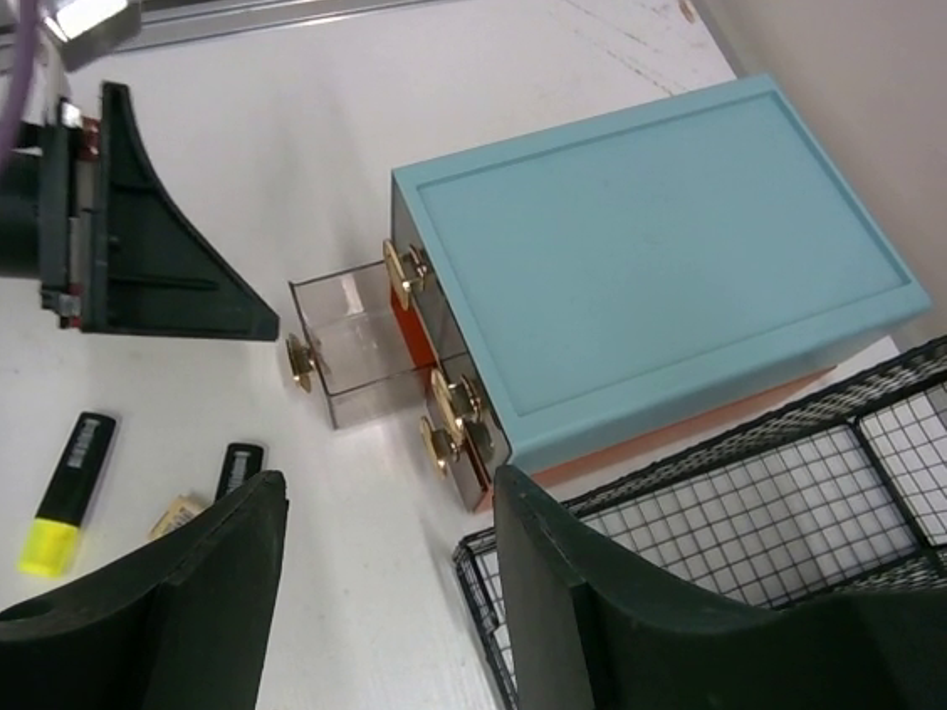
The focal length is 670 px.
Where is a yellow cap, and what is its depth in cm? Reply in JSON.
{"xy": [52, 539], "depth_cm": 39.6}
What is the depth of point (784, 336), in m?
0.315
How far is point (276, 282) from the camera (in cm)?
48.2
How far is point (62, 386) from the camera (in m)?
0.447
